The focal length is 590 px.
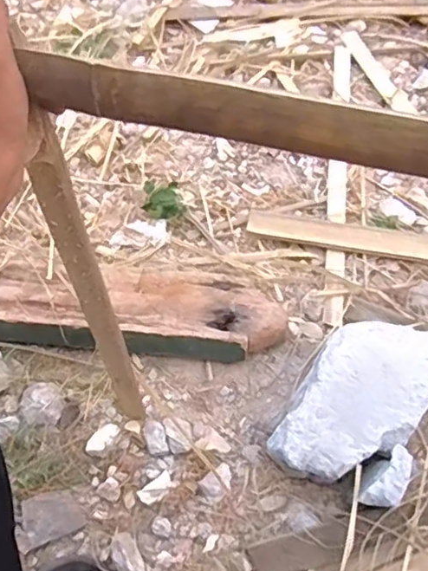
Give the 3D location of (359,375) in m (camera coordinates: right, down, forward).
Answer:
(0.167, 0.104, 0.698)

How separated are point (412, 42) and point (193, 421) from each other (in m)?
0.776

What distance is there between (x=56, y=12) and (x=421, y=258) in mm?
833

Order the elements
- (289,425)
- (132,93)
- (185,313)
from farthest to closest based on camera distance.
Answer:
(185,313), (289,425), (132,93)

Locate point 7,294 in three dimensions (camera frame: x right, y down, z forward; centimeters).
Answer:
(-27.8, 1.2, 77.1)

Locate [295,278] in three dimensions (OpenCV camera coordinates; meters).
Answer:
(0.115, -0.010, 0.854)

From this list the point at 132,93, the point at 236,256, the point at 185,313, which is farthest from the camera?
the point at 236,256

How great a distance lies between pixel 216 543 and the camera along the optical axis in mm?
670

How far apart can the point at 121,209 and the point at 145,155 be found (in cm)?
10.8

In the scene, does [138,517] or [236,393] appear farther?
[236,393]

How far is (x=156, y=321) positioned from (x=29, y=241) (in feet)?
0.869

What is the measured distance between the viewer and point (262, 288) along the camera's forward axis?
2.739 ft

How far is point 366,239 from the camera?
87.8 centimetres

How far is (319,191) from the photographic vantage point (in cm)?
92.2

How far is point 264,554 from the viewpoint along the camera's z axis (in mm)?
664

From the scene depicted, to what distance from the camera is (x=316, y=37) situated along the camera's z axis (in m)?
1.057

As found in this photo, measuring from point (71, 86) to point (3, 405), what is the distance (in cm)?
52.3

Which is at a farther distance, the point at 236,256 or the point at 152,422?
the point at 236,256

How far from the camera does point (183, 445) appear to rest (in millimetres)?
723

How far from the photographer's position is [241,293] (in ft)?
2.600

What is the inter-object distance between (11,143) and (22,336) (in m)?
0.463

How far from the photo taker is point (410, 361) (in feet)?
2.327

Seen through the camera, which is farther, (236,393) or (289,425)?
(236,393)
